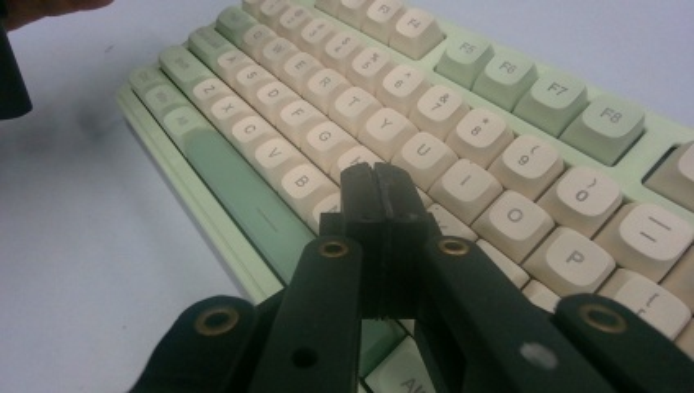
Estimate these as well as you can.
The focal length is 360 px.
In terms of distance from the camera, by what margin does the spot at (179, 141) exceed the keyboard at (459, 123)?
3.1 cm
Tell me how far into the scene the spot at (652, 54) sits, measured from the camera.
17.4 cm
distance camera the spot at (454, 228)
11.1 cm
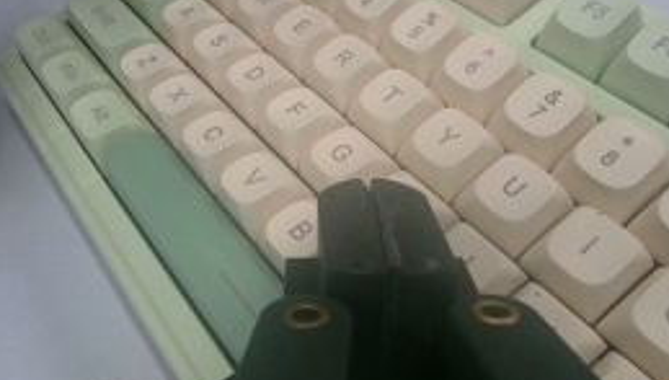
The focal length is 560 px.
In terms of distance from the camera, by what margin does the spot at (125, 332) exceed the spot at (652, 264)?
4.2 cm
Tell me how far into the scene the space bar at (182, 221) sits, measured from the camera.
13.0 cm
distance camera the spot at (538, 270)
10.7 cm
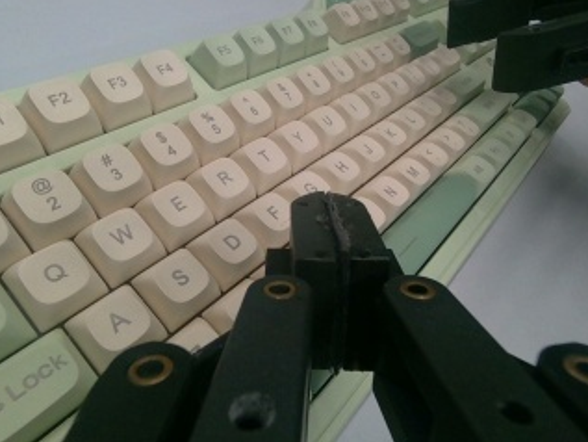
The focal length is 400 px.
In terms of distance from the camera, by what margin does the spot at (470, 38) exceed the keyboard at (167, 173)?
7.7 cm
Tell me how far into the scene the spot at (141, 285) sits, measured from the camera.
10.2 cm
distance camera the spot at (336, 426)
10.4 cm
